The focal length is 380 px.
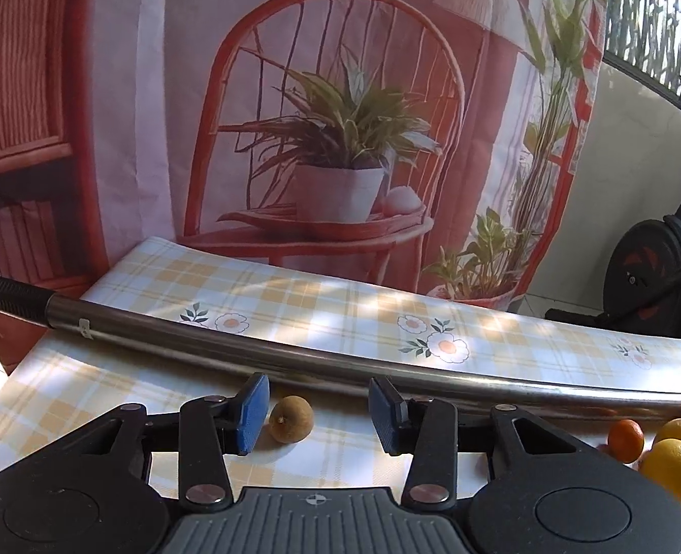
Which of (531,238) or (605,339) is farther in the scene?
(531,238)

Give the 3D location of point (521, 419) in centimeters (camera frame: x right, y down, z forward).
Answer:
(4.8, 3.6, 8.6)

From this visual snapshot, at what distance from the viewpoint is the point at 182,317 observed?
0.291 meters

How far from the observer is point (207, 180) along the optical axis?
431 mm

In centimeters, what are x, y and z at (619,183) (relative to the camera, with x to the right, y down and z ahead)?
(108.8, -36.9, 114.6)

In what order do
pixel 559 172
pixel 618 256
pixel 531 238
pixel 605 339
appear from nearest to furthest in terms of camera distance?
pixel 605 339
pixel 559 172
pixel 531 238
pixel 618 256

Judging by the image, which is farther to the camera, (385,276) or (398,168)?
(385,276)

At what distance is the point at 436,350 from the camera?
31.1cm

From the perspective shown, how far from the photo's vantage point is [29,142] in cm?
27.9

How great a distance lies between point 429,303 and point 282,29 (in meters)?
0.345

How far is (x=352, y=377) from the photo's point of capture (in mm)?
240

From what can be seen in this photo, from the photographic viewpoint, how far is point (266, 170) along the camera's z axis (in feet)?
1.507

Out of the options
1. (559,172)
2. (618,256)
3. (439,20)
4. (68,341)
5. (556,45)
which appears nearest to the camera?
(68,341)

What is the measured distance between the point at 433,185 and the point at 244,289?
409mm

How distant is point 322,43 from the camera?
1.301 ft

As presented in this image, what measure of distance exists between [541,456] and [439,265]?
70.7 cm

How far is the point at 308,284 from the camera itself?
370 millimetres

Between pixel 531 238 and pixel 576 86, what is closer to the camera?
pixel 576 86

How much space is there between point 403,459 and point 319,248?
0.385 metres

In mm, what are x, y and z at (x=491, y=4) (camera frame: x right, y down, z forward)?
(251, -440, 462)

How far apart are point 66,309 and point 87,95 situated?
22.9 centimetres

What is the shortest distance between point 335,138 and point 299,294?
0.238m

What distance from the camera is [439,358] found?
0.303 metres
